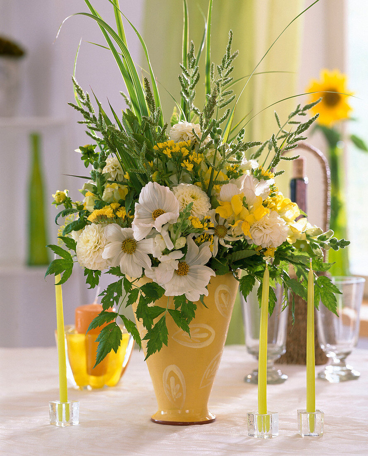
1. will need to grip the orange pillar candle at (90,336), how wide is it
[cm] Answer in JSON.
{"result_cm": 5.3}
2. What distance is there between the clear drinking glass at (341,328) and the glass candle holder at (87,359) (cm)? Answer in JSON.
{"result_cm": 44.4}
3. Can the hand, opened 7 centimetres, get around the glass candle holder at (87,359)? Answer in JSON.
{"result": false}
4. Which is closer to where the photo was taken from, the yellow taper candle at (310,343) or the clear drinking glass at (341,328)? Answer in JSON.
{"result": "yellow taper candle"}
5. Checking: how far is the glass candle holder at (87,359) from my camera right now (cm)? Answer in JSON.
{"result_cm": 125.9}
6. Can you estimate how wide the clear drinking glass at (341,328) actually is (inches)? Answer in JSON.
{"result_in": 2.9}
